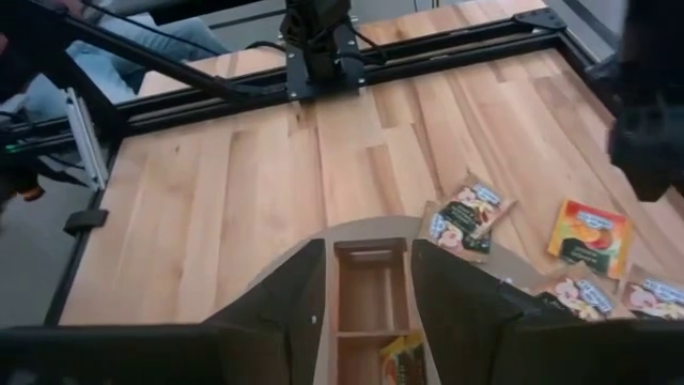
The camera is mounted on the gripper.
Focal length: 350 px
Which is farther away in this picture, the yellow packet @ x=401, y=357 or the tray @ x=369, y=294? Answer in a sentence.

Of the pair the yellow packet @ x=401, y=357 and the tray @ x=369, y=294, the one farther out is the tray.

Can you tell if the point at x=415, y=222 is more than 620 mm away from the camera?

no

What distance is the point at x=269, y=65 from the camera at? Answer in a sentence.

From the look of it, the point at x=269, y=65 is 629 mm from the camera.

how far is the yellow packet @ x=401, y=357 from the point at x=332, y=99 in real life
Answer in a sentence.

From the point at x=332, y=99 to the yellow packet @ x=401, y=357 it is 395 mm.

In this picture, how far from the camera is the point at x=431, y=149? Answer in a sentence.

The depth of the point at x=431, y=149 is 462 mm.

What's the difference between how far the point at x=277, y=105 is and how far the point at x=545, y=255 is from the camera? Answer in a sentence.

Seen from the camera, the point at x=277, y=105 lies further off than the point at x=545, y=255 by about 208 mm.

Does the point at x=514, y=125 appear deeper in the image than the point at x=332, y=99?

no

